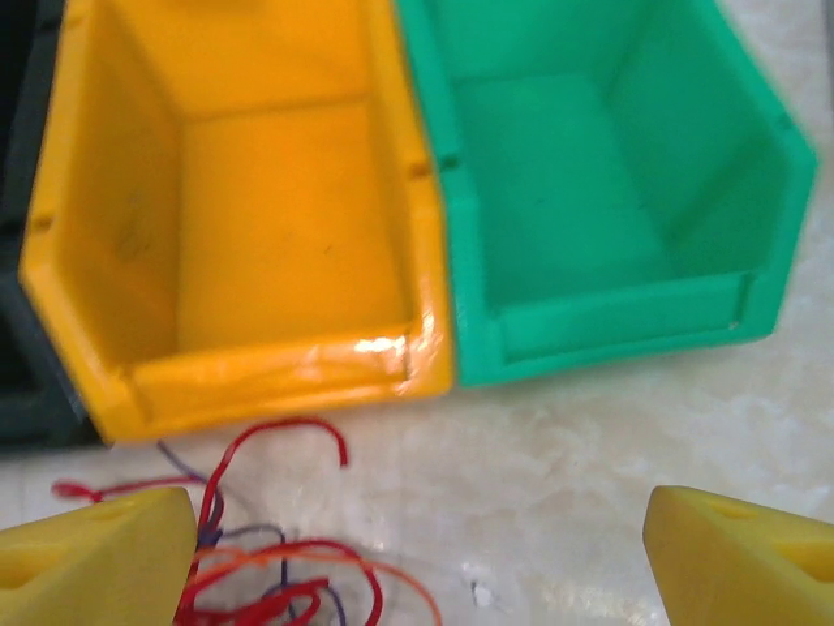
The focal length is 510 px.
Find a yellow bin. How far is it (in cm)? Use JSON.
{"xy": [232, 253], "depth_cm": 23.3}
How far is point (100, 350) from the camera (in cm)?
15.9
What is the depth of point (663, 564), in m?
0.088
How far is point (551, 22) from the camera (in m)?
0.261
